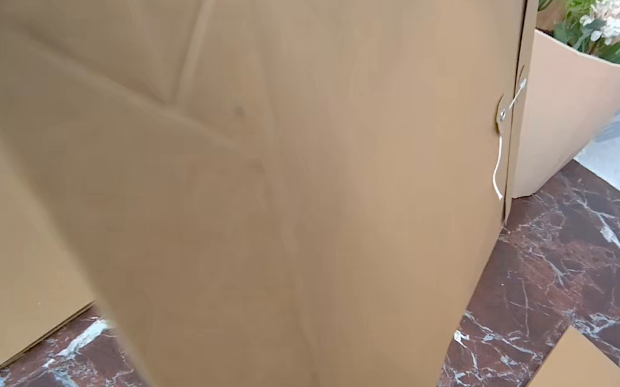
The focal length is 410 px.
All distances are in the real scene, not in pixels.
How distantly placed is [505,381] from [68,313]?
35.6cm

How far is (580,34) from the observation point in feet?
1.320

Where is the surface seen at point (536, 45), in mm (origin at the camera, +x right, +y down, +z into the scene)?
(201, -121, 354)

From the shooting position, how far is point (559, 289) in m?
0.402

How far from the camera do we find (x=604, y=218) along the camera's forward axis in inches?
19.23

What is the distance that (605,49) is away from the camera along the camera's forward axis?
391 mm

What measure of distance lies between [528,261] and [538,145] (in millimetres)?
119

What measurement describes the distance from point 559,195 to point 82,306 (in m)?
0.535

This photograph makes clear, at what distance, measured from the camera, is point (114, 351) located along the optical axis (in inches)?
12.24

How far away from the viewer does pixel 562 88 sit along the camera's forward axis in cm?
36.3

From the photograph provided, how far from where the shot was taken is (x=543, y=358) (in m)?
0.345

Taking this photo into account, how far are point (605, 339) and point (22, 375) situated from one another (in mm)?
499

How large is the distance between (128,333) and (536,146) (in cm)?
45.2

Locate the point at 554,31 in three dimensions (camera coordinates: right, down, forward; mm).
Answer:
(259, -158, 423)

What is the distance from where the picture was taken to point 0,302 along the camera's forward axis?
32.2 cm

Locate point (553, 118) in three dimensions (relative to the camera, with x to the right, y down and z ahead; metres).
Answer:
(0.240, -0.068, 0.384)

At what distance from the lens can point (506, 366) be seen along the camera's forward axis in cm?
33.5

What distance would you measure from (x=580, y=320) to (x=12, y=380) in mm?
486
